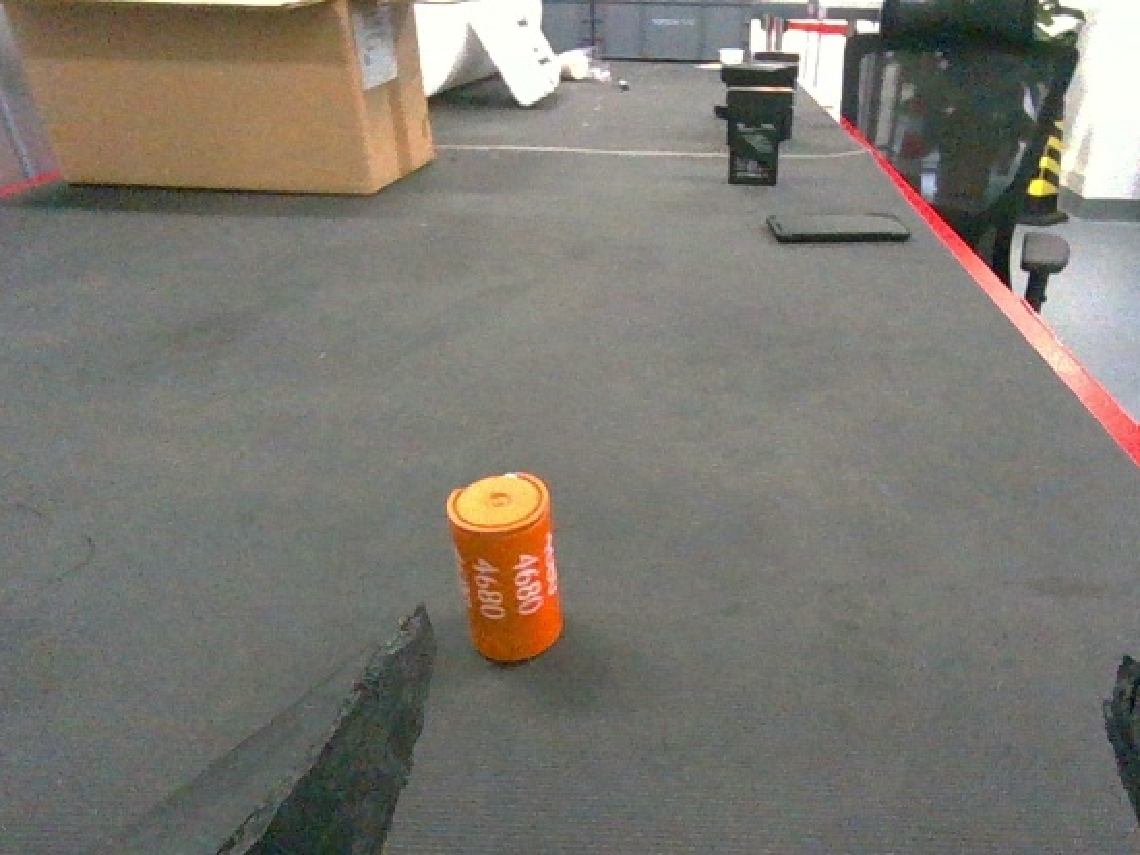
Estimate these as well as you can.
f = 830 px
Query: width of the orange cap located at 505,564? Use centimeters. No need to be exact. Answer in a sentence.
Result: The orange cap located at 505,564 is approximately 4 cm in width.
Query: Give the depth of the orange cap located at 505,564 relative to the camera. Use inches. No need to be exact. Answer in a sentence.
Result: The distance between the lens and the orange cap located at 505,564 is 14 in.
